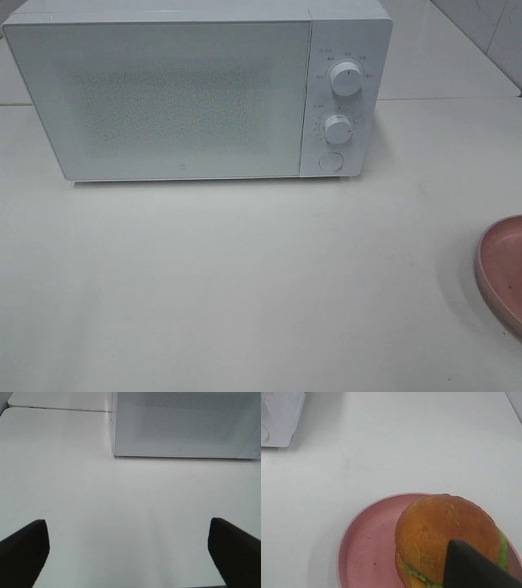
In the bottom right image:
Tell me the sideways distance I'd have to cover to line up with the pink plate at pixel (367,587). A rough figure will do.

0.02 m right

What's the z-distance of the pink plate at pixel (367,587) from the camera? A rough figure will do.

0.38 m

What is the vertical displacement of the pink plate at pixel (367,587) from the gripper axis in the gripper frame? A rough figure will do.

0.18 m down

